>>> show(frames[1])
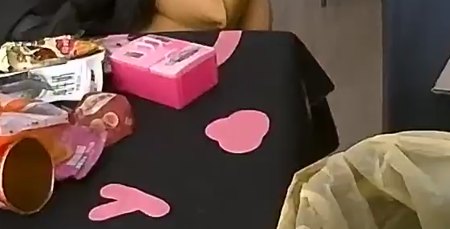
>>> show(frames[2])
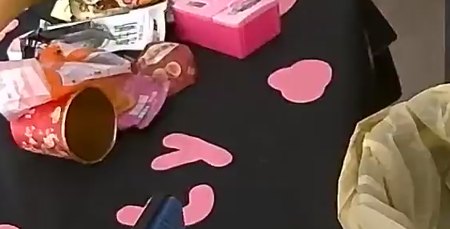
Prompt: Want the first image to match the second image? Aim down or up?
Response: down

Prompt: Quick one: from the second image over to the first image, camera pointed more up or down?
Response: up

